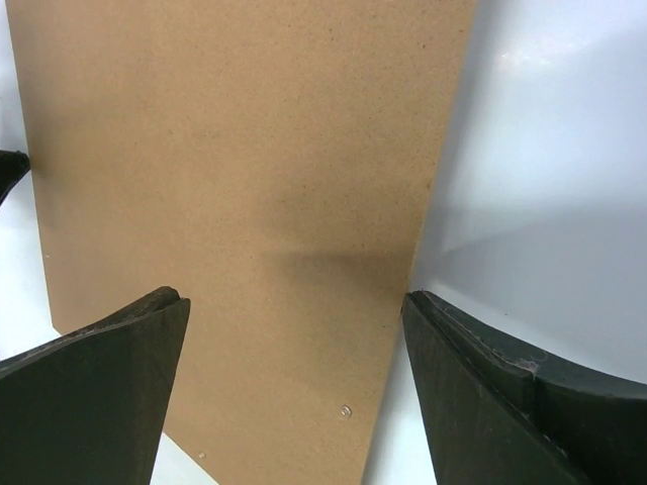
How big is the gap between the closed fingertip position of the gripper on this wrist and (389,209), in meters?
0.048

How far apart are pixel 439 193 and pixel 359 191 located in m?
0.029

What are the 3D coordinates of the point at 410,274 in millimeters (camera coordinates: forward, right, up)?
(165, 32, -12)

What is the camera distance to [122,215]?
0.259m

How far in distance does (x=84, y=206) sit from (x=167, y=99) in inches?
4.72

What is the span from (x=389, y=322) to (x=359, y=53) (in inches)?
3.97

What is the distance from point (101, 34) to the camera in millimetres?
222

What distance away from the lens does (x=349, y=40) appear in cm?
15.2

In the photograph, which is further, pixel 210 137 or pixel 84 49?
pixel 84 49

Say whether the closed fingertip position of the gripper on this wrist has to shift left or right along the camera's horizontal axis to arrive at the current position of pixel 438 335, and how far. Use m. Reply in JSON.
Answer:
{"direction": "right", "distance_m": 0.040}

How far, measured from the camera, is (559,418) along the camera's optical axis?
0.063 m

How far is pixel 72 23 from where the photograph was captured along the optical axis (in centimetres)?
23.4

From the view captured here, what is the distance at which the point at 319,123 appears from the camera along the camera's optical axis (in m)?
0.167

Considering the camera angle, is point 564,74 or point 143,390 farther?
point 564,74

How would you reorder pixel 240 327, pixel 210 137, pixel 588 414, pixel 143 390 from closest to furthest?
pixel 588 414 < pixel 143 390 < pixel 210 137 < pixel 240 327

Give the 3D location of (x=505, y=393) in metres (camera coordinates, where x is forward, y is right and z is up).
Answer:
(0.079, 0.032, -0.027)

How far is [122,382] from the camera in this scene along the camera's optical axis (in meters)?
0.097

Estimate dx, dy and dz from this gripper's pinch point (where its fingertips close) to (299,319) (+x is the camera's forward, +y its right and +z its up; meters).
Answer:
(0.052, 0.000, -0.017)

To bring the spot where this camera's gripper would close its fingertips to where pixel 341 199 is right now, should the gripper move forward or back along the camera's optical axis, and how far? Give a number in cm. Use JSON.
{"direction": "forward", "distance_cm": 2.2}

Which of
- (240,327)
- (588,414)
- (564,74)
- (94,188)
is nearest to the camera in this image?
(588,414)

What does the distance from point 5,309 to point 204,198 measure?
1.173ft

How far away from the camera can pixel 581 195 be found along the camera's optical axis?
0.136 m

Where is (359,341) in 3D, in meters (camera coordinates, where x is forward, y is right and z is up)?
(0.186, 0.015, -0.041)

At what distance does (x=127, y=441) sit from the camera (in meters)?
0.100

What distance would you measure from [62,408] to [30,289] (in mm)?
379

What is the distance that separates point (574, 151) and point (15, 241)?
417 mm
